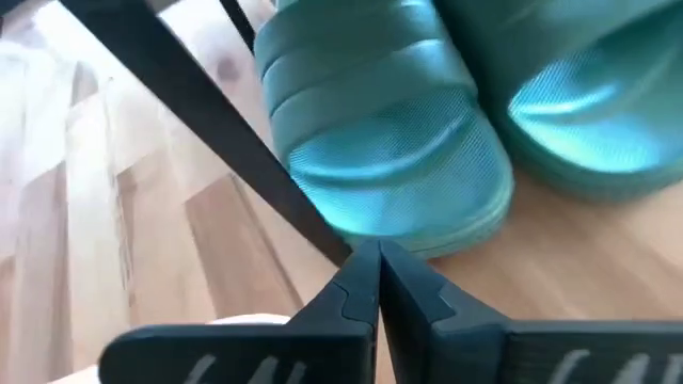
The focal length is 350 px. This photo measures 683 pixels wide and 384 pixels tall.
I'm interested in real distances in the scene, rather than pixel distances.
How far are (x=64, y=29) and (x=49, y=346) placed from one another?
0.419 m

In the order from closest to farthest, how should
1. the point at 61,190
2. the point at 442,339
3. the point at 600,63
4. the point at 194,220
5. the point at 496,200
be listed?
1. the point at 442,339
2. the point at 496,200
3. the point at 600,63
4. the point at 194,220
5. the point at 61,190

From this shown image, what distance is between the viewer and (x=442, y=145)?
5.90 inches

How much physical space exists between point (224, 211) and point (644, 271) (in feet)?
0.679

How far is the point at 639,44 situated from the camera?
15.8 centimetres

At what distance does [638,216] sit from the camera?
0.144m

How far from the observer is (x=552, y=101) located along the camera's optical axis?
16.0cm

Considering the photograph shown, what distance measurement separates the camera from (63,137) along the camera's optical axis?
0.312m

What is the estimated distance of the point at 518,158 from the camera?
6.58 inches

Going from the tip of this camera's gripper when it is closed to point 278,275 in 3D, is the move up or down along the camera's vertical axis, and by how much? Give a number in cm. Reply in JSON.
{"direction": "down", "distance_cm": 2.4}

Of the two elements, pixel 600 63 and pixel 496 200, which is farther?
pixel 600 63

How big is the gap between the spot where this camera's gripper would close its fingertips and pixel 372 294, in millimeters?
40

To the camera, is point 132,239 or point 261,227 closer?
point 261,227

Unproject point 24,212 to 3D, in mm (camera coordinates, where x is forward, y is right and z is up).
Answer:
(276, -259, -15)

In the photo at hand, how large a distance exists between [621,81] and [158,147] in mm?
288

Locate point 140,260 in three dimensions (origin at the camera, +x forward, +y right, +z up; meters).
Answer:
(0.214, -0.128, -0.041)

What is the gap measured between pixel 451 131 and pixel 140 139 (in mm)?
244

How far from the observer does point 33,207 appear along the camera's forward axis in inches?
10.85

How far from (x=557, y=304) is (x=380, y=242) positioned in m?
0.089

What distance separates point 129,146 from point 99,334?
14.4 cm

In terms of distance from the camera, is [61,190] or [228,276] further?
[61,190]

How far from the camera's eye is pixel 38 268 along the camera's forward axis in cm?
23.9

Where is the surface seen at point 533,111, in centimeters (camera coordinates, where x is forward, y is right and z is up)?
(15.9, 8.5, 3.8)

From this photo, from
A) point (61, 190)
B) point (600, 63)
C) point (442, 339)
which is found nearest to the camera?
point (442, 339)

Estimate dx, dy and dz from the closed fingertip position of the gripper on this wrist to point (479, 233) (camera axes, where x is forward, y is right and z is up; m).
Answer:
(0.029, 0.042, 0.003)

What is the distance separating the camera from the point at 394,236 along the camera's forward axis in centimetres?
14.1

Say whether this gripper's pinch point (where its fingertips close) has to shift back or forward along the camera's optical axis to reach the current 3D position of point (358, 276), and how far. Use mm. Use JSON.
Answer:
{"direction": "back", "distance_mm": 32}
